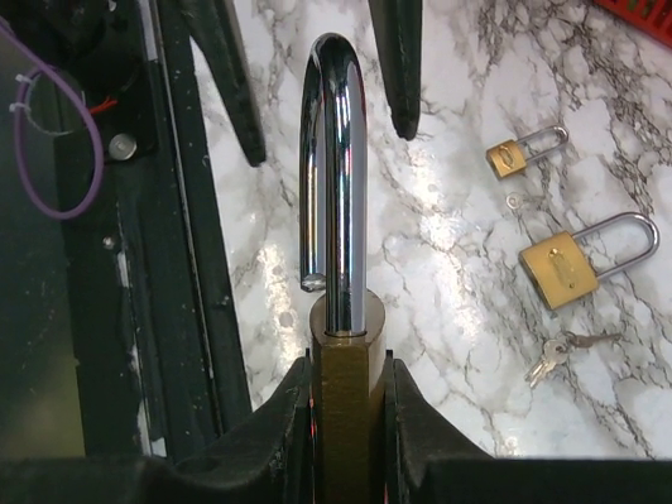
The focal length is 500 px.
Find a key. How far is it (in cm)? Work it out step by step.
Location: (555, 350)
Opposite edges: (526, 376), (566, 342)
Span in the image = sqrt((566 - 526)^2 + (376 - 342)^2) = 52 px
True span ≈ 4.5 cm
Distance from the camera = focal length * true span / span in the image = 500 * 4.5 / 52 = 43.3 cm
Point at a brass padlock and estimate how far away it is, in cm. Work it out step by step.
Location: (564, 277)
Opposite edges: (533, 282), (654, 224)
Span in the image = sqrt((654 - 533)^2 + (282 - 224)^2) = 134 px
True span ≈ 11.7 cm
Distance from the camera = focal length * true span / span in the image = 500 * 11.7 / 134 = 43.7 cm
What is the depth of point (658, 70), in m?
0.46
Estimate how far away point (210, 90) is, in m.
0.51
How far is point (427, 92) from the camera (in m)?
0.48
